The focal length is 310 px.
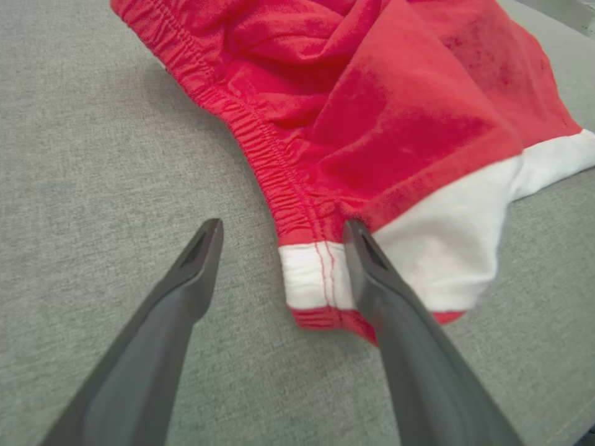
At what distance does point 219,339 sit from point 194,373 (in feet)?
0.042

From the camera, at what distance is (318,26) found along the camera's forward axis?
142mm

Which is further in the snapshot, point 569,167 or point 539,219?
point 569,167

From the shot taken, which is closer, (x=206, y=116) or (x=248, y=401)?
(x=248, y=401)

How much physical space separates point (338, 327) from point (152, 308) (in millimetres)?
66

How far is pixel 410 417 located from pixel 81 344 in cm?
9.9

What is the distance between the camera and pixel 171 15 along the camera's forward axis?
0.131 m

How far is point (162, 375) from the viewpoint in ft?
0.207

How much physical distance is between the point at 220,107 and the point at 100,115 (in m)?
0.063

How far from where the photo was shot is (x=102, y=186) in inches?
4.83

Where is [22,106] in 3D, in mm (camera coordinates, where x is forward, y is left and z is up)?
(136, 138, 58)

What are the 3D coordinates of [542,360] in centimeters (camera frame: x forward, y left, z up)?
(13.6, -10.5, -5.9)

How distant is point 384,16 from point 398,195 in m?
0.078

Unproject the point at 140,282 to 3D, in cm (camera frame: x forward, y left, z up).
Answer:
(10.8, 5.8, -2.2)

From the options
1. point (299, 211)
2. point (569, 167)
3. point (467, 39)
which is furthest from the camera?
point (569, 167)

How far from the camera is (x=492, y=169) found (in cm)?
9.3

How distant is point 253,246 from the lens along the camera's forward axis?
125mm

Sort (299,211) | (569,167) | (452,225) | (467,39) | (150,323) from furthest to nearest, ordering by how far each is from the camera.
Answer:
1. (569,167)
2. (467,39)
3. (299,211)
4. (452,225)
5. (150,323)

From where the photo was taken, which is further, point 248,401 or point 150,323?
point 248,401

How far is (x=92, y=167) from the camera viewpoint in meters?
0.126

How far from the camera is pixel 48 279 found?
0.101 metres

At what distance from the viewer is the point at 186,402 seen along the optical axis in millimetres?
95

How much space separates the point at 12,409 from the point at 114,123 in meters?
0.122
